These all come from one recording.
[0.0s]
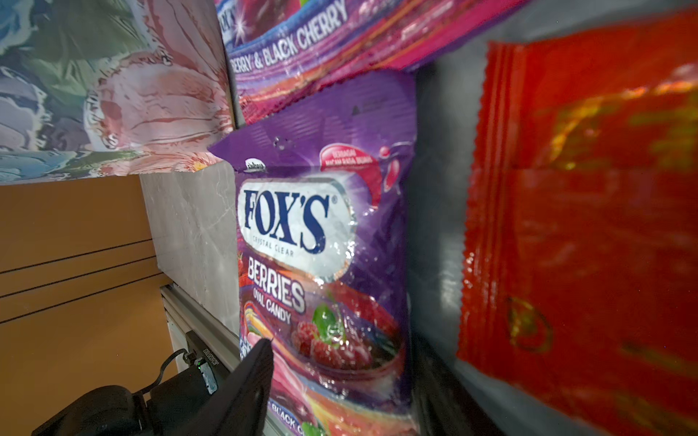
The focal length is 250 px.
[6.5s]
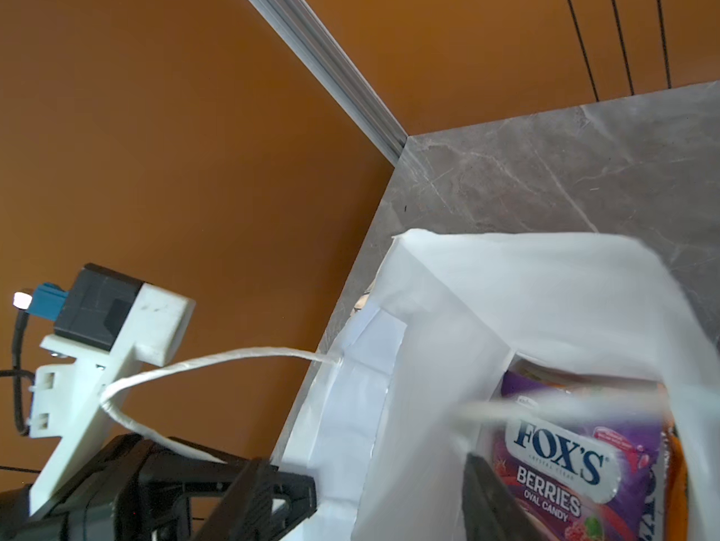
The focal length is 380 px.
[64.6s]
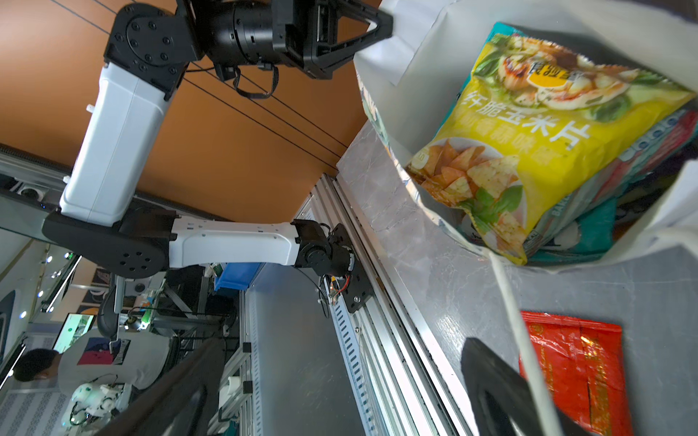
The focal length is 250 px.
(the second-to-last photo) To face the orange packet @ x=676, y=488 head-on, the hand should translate 20 centimeters right and 14 centimeters down.
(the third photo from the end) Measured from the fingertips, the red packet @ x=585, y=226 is 8 centimeters away.
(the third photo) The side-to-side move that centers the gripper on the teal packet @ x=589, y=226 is 20 centimeters right.
